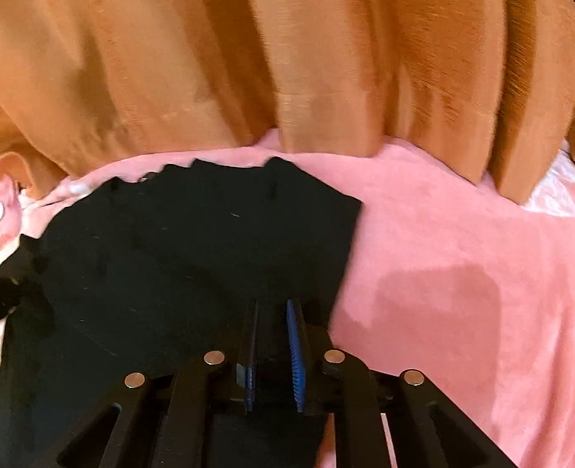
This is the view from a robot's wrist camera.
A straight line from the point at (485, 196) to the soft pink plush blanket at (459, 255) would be 73 mm long.
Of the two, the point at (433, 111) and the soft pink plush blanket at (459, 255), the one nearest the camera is the soft pink plush blanket at (459, 255).
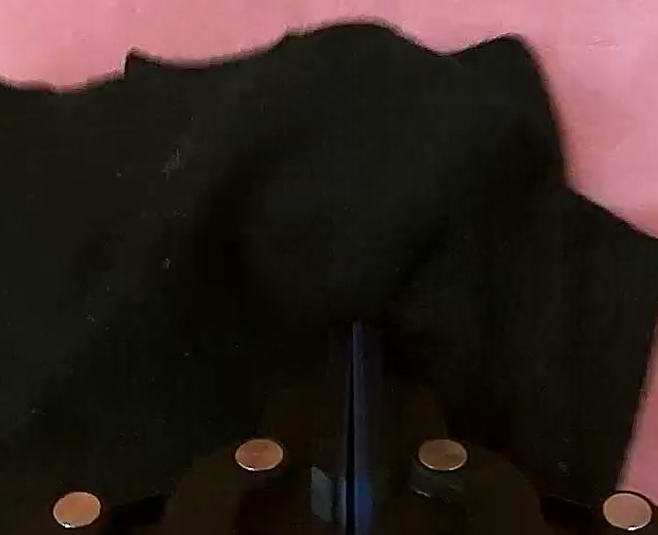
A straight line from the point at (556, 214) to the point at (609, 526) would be 75 mm long.
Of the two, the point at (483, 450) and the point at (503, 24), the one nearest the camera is the point at (483, 450).
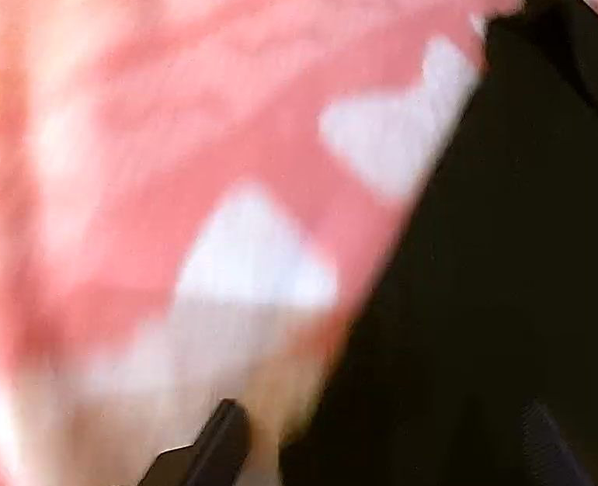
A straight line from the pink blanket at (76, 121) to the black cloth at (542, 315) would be 192 mm long.
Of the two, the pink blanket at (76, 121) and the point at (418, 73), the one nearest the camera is the pink blanket at (76, 121).
